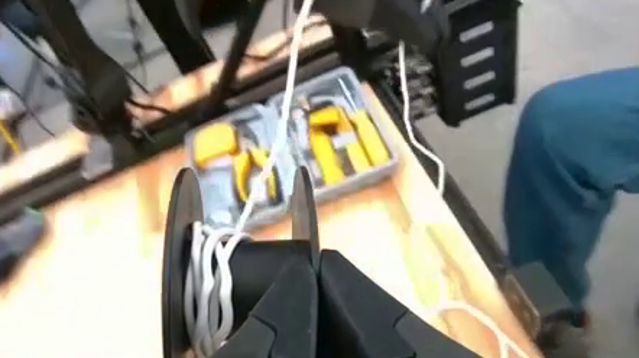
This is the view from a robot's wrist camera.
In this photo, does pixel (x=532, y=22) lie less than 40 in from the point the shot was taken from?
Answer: No.
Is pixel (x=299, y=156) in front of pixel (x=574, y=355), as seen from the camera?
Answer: No.
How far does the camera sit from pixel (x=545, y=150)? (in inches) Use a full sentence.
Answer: The distance between the lens and pixel (x=545, y=150) is 25 in.
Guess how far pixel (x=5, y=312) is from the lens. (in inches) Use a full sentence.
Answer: The camera depth at pixel (x=5, y=312) is 23 in.
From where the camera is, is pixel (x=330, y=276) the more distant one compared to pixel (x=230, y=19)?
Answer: No.
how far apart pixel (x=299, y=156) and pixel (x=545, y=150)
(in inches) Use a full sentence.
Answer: Pixel (x=545, y=150) lies at a distance from pixel (x=299, y=156) of about 13 in.
